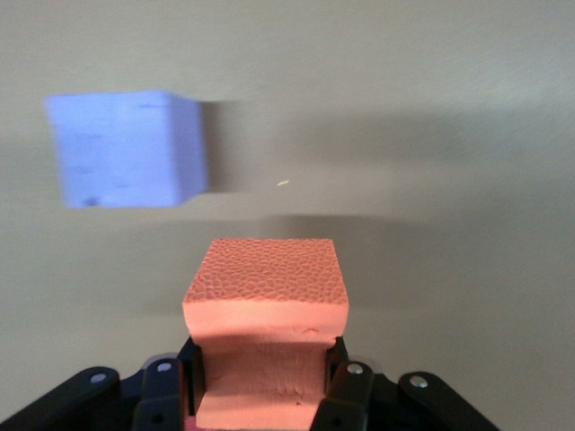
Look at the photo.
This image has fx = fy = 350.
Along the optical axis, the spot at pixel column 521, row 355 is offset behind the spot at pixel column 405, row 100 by 4.5 centimetres.
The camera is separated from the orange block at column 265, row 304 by 12.3 centimetres.
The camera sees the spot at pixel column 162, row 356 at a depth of 27.6 centimetres.
